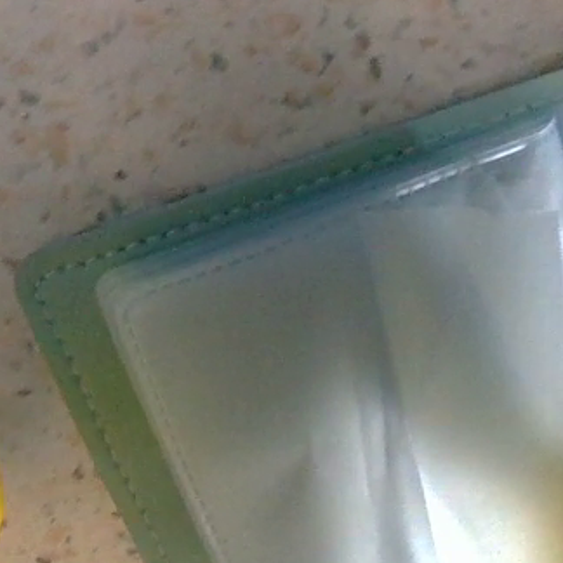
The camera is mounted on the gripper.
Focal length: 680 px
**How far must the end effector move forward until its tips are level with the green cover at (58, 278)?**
0.016 m

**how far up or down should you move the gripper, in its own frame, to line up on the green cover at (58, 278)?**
up 0.022 m

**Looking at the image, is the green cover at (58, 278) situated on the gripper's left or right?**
left

